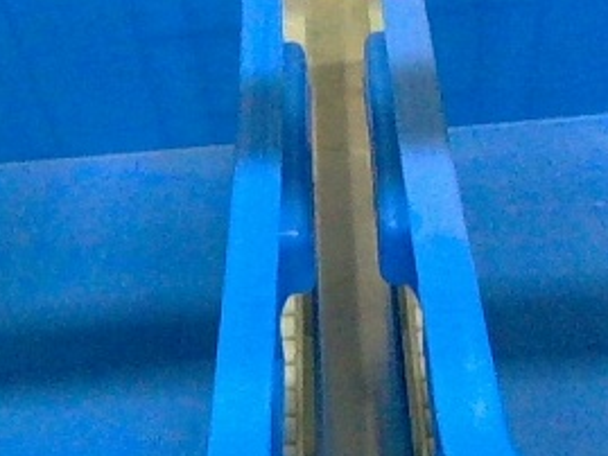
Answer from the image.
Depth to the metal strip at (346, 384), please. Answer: 401 mm
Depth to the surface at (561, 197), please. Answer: 482 mm
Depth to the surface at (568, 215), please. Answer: 475 mm
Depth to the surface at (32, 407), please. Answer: 422 mm
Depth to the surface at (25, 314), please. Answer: 461 mm
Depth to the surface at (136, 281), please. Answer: 467 mm
